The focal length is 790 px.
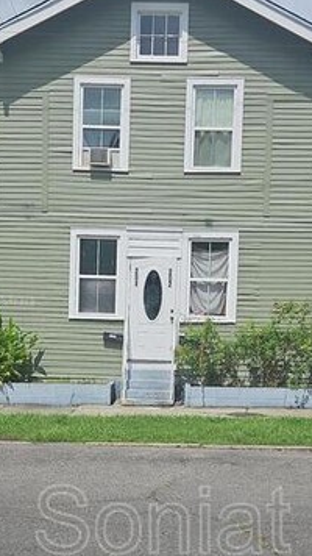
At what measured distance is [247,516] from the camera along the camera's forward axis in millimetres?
6598

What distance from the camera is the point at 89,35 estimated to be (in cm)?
1653

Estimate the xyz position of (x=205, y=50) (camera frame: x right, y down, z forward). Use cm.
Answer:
(99, -452, 1635)

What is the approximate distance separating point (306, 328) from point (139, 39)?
6728mm

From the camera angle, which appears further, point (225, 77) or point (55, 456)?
point (225, 77)

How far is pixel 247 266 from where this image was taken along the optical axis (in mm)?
15997

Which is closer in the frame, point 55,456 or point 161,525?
point 161,525

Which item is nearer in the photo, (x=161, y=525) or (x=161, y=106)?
(x=161, y=525)

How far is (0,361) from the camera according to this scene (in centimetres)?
1436

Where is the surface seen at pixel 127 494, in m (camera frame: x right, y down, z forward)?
(-0.28, 2.06, 7.44)

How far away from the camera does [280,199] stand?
16.1 m

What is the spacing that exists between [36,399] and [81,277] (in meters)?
3.13

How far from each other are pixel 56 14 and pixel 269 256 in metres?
6.35

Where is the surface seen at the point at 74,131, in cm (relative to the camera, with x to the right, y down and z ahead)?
(-166, -293, 1641)

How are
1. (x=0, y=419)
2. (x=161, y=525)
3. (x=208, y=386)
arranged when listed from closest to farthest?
(x=161, y=525), (x=0, y=419), (x=208, y=386)

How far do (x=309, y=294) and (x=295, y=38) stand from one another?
199 inches

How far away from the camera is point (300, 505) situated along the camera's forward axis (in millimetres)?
7016

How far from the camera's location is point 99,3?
16514mm

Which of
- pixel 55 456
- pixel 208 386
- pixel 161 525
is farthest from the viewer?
pixel 208 386

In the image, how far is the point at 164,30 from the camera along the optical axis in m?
16.6

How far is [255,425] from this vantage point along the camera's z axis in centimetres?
1161

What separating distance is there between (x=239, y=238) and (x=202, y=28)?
14.0 feet

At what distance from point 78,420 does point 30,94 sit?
7.54 m
